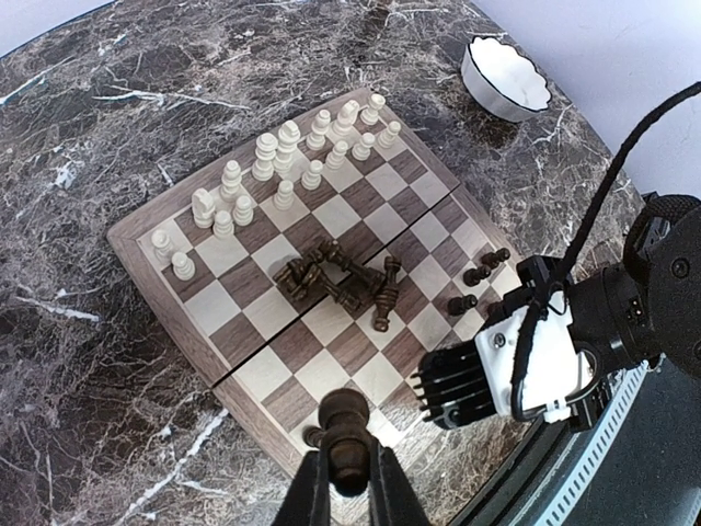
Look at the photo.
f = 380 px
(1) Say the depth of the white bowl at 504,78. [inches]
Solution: 18 in
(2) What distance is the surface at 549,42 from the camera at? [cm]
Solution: 54 cm
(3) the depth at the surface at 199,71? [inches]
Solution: 14 in
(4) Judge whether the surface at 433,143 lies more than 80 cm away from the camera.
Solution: no
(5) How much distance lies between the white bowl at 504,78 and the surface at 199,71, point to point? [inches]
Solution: 16 in
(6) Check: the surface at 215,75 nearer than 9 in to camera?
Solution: no
